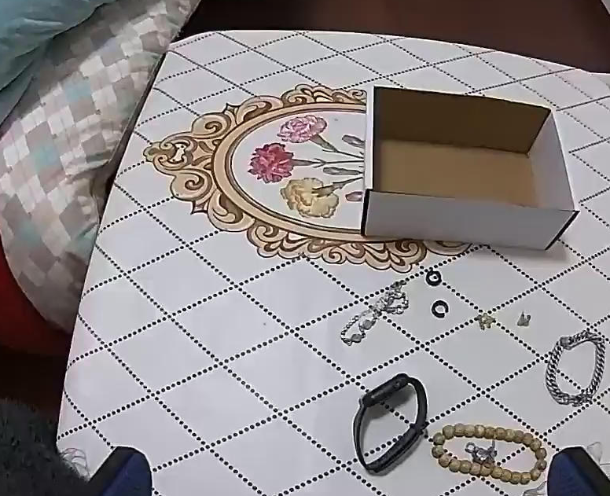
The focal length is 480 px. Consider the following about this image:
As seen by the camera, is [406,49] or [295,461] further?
[406,49]

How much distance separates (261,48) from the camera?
55.3 cm

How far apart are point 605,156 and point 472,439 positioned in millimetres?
357

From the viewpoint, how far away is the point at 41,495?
275 millimetres

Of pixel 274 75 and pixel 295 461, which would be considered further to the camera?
pixel 274 75

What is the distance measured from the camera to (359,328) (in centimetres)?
38.7

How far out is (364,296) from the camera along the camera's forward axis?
1.311 feet

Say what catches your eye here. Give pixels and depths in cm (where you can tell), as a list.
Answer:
- black wristband (390, 422): 35.0 cm
- thin silver chain (376, 312)
- silver chain bracelet (576, 367)
- wooden bead bracelet (488, 453)
- empty white cardboard box (464, 167): 45.7 cm

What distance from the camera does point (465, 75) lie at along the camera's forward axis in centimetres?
52.3

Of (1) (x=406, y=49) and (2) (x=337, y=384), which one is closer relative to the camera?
(2) (x=337, y=384)

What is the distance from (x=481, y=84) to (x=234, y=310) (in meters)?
0.38

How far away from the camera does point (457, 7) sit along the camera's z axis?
4.276 feet

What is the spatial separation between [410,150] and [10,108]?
0.44 meters

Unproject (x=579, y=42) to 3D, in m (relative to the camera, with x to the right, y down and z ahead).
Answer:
(0.840, -0.685, 1.250)

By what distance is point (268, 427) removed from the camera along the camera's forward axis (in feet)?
1.16

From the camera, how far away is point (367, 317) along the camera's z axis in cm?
39.1

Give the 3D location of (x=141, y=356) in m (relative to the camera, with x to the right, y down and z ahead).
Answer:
(-0.139, 0.088, 0.383)

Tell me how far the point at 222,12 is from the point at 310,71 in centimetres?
96.3
